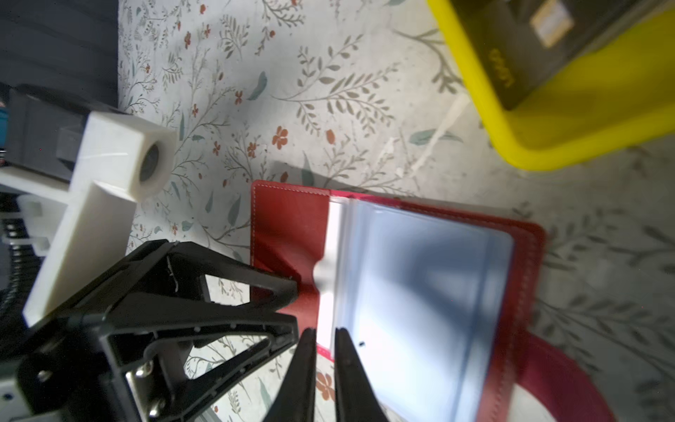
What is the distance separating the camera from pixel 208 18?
237 mm

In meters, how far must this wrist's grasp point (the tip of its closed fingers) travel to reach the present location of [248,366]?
0.054

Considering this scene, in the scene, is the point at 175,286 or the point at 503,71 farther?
the point at 175,286

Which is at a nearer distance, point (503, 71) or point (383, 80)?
point (503, 71)

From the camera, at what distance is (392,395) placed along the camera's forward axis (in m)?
0.130

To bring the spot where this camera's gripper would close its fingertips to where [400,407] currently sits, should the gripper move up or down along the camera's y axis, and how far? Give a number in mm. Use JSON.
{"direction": "down", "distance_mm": 51}

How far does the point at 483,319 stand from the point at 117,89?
0.666 meters

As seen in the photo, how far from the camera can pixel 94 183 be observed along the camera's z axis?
0.093 m

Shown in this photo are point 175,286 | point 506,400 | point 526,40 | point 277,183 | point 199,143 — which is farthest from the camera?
point 199,143

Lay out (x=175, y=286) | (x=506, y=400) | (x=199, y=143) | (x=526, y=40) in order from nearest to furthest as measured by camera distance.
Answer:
(x=526, y=40) < (x=506, y=400) < (x=175, y=286) < (x=199, y=143)

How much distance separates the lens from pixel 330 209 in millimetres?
146

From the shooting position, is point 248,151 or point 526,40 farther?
point 248,151

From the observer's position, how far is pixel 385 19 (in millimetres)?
128

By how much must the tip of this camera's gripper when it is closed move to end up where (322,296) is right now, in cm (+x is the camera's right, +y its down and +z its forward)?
(-0.4, 0.4, 5.9)

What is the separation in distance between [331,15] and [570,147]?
14.6cm

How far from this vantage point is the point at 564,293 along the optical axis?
0.293ft

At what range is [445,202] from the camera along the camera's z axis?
0.113 meters

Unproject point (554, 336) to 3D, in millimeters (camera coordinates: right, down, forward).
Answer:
(88, 47, 91)

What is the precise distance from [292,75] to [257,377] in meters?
0.232

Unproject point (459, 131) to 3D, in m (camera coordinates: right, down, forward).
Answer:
(0.061, -0.033, 0.109)

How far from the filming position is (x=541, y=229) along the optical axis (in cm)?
9.2

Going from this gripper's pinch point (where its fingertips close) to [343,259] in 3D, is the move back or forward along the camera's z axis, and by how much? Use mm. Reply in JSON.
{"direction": "forward", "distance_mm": 47}

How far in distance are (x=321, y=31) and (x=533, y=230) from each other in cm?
15.6

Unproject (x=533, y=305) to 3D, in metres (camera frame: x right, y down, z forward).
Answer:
(0.083, 0.036, 0.094)

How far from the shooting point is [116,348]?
0.093 metres

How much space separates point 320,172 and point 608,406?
15.4 cm
